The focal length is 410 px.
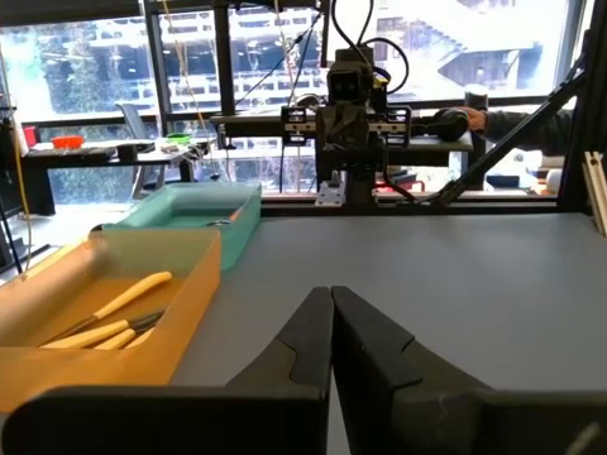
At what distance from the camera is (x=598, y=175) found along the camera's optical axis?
0.663 meters

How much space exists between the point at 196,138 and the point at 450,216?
2.104m

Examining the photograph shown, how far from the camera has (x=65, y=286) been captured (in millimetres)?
472

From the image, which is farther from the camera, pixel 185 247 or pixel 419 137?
pixel 419 137

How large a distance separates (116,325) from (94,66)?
3.375m

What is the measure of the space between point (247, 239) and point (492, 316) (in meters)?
0.372

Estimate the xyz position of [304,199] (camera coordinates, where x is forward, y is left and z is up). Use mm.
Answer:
(818, 0, 56)

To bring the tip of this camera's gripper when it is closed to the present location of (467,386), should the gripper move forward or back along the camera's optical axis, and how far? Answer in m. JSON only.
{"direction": "back", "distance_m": 0.051}

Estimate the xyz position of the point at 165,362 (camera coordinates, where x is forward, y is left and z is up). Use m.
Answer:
(0.337, 0.116, -0.113)

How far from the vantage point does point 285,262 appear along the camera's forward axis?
1.902 feet

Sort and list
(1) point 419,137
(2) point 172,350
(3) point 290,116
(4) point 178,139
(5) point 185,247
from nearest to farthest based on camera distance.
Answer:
(2) point 172,350 < (5) point 185,247 < (3) point 290,116 < (1) point 419,137 < (4) point 178,139

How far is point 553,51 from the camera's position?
9.760ft

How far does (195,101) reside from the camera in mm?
3254

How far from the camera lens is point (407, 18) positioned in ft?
9.514

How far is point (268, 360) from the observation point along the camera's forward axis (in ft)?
0.216

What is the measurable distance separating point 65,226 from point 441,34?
3.142 metres

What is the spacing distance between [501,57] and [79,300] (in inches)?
129.80

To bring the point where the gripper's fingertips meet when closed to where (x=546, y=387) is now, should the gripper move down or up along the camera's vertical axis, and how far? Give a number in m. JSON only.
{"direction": "down", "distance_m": 0.109}

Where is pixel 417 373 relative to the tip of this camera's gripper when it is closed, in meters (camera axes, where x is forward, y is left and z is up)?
(-0.047, -0.011, -0.002)

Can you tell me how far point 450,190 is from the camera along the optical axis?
73.7cm

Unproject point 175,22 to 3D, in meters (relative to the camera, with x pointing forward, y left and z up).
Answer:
(3.070, 0.976, 1.559)

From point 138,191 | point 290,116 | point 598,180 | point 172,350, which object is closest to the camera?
point 172,350

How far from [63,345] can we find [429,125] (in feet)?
3.409

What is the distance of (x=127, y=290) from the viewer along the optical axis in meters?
0.511

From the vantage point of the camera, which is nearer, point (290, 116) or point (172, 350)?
point (172, 350)

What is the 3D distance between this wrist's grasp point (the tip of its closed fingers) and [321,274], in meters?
0.430
